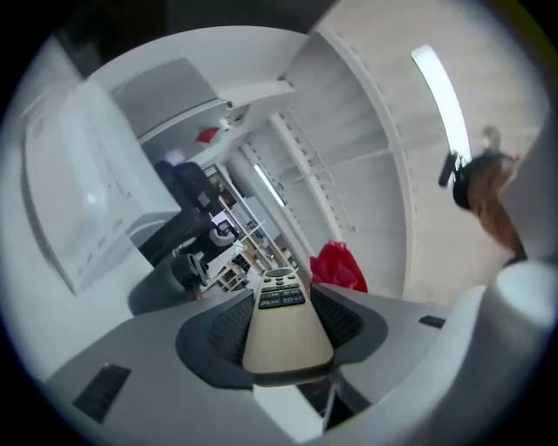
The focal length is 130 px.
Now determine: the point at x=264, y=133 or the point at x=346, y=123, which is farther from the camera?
point at x=264, y=133
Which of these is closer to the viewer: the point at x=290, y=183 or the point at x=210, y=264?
point at x=210, y=264
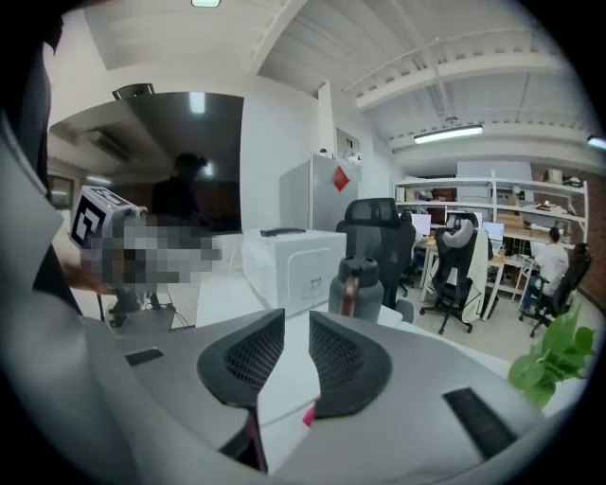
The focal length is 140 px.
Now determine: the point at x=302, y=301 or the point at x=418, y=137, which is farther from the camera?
point at x=418, y=137
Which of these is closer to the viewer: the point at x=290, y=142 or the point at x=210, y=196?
point at x=210, y=196
